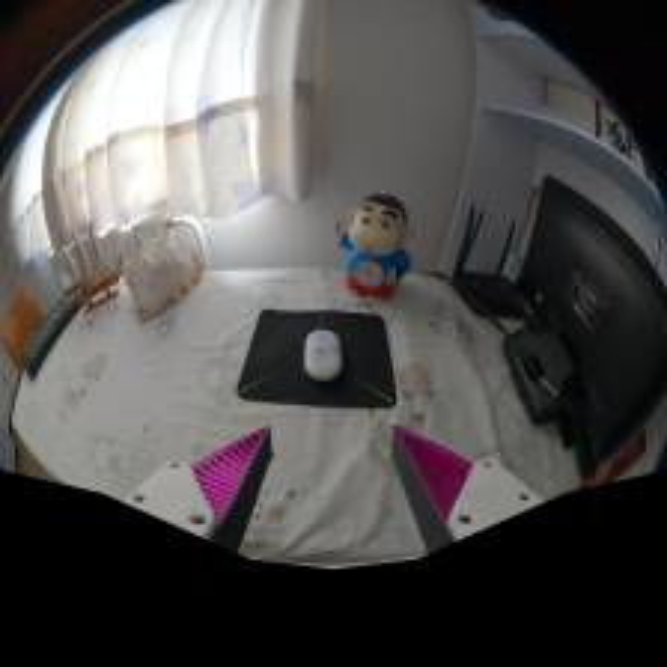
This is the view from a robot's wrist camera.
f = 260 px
[request] What's the distance to the point at (474, 233) from the camera position?
[reply] Roughly 55.0 cm from the viewpoint.
[request] Tell me the distance from the camera to the point at (474, 287).
[reply] Maybe 58.7 cm.
[request] In this picture, how far from the camera is the point at (471, 177)?
[reply] It's about 59.8 cm away.
[request] Now determine: the point at (272, 382) or the point at (466, 320), which is farther from the camera?
[reply] the point at (466, 320)
[request] How do the point at (275, 326) and the point at (323, 168) compare, which is closer to the camera?
[reply] Going with the point at (275, 326).
